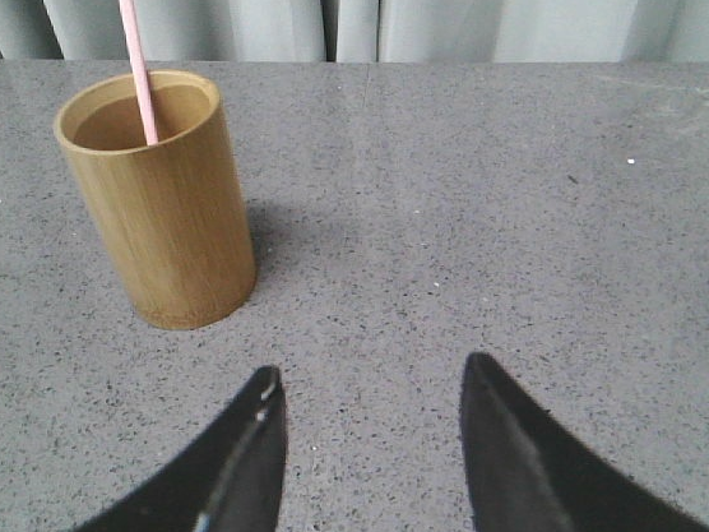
Pixel [463, 523] is at a depth of 29.2 centimeters.
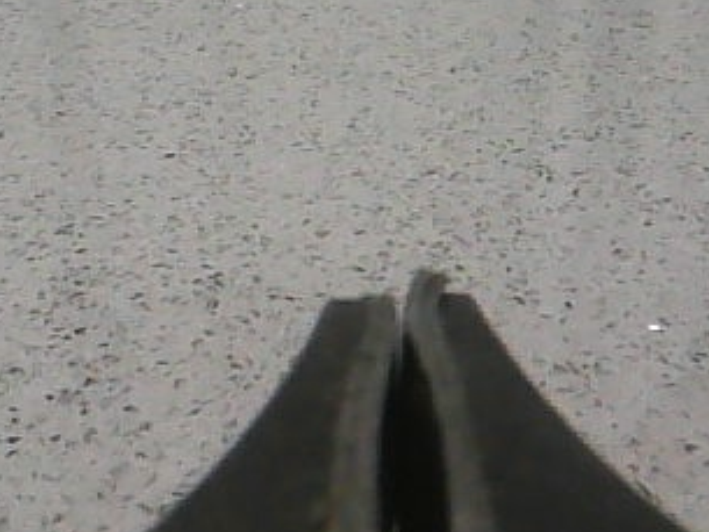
Pixel [503, 423] is at a depth of 9.1 centimeters.
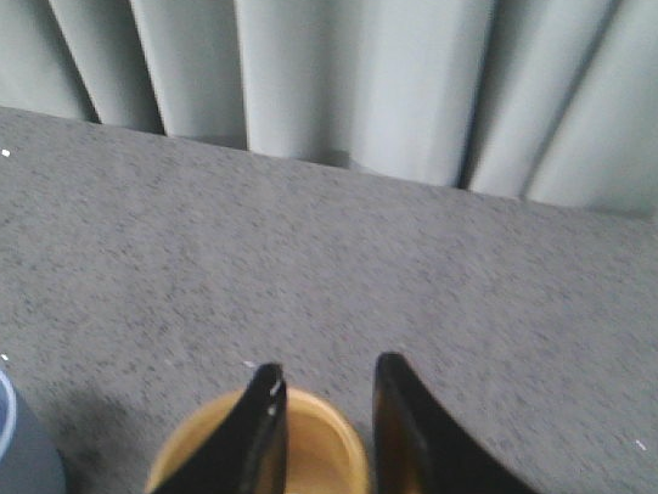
Pixel [32, 240] is at a depth of 46.7 centimeters.
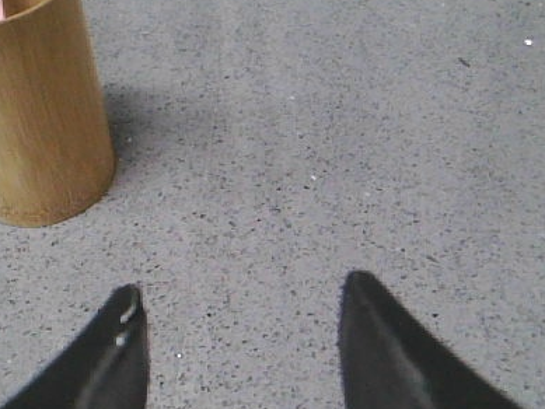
Pixel [419, 268] is at a depth of 35.8 centimeters.
